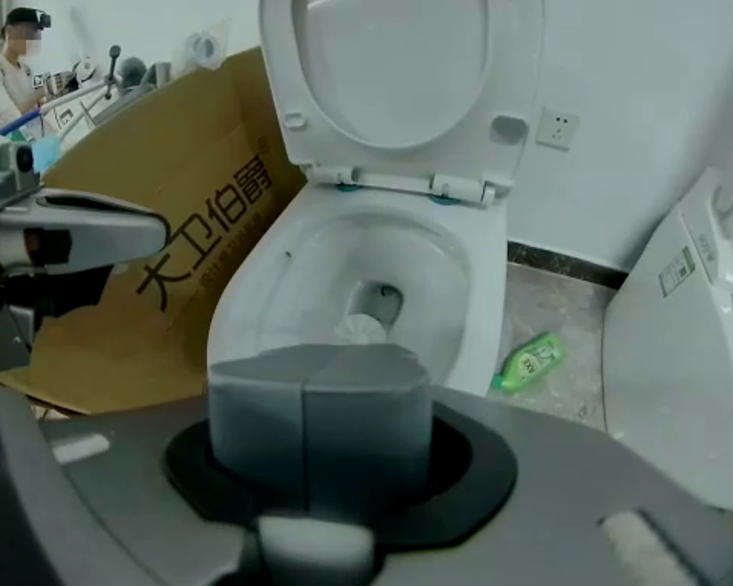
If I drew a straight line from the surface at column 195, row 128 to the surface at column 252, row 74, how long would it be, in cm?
about 16.1 cm
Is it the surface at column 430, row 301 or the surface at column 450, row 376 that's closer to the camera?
the surface at column 450, row 376
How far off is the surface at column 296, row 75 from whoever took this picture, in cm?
about 23.0 cm
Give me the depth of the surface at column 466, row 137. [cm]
about 24.0 cm
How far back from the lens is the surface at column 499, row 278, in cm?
about 26.6 cm
